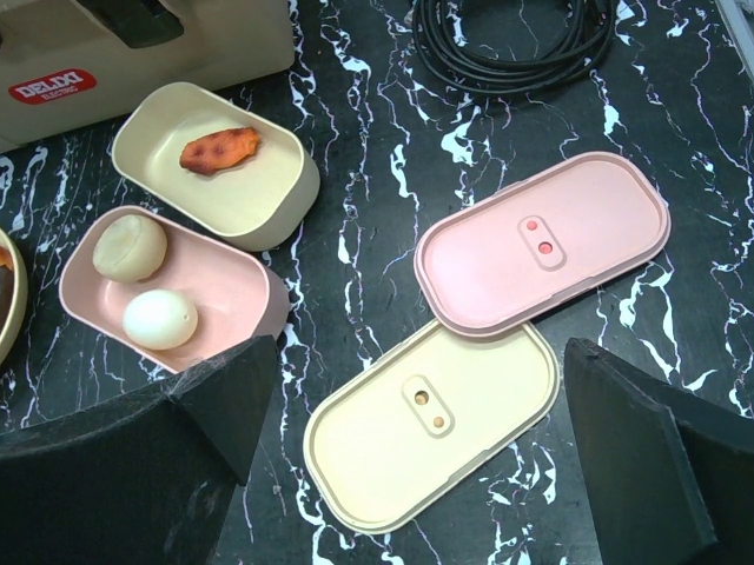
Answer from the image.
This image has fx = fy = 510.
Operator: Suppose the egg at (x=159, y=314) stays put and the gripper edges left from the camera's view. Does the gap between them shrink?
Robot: Yes.
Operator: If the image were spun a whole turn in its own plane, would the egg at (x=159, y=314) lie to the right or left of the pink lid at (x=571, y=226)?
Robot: Left.
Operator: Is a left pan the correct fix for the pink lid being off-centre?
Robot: No.
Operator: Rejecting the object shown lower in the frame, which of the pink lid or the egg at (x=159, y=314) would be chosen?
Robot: The pink lid.
